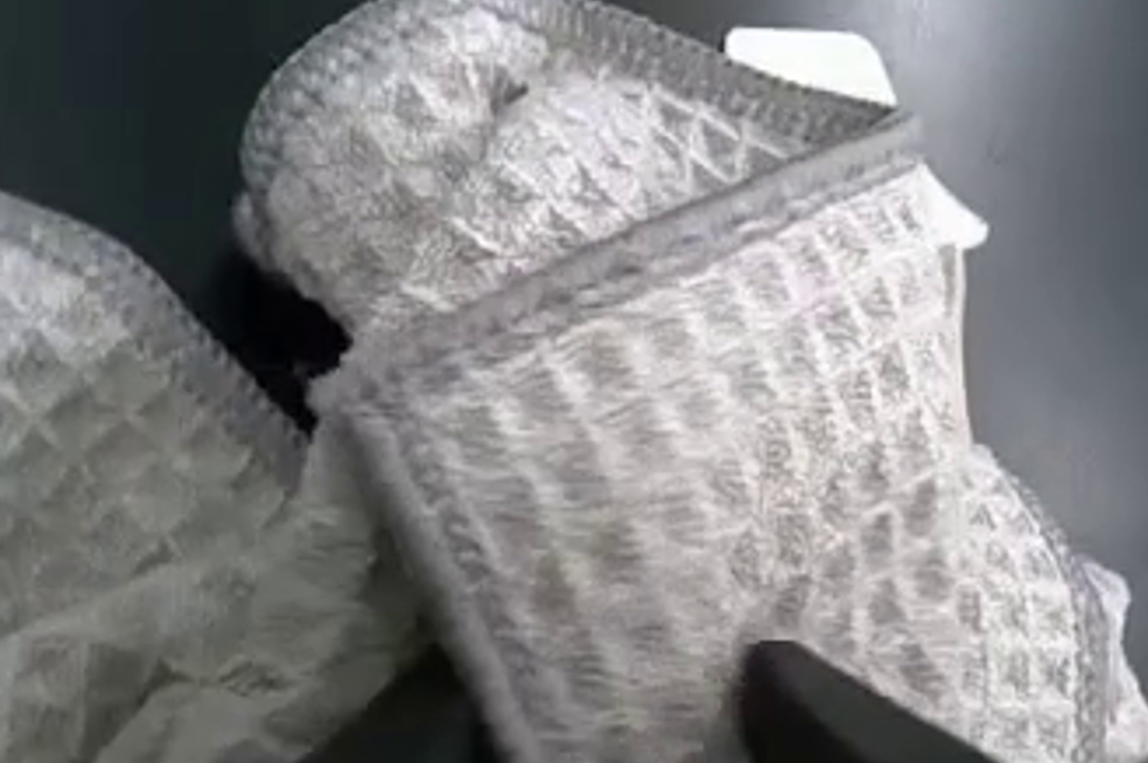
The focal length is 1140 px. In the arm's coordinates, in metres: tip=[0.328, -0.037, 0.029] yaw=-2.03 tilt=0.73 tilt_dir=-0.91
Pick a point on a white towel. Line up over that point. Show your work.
White towel: at (607, 411)
Going straight down, the gripper lands at: (639, 696)
Error right in the image ≈ -0.011 m
Error up in the image ≈ 0.022 m
Image right, in the arm's axes = (cos(yaw), sin(yaw)) = (cos(-2.03), sin(-2.03)) = (-0.443, -0.896)
Image up, in the arm's axes = (-sin(yaw), cos(yaw)) = (0.896, -0.443)
Move = error right · image right + error up · image up = -0.011 · (-0.443, -0.896) + 0.022 · (0.896, -0.443) = (0.025, 0.000) m
Target = tip + move = (0.328, -0.037) + (0.025, 0.000) = (0.353, -0.037) m
Distance to move = √(0.025² + 0.000²) = 0.025 m
Lined up before the move (within 0.02 m)? 0.025 ≥ 0.02, so no
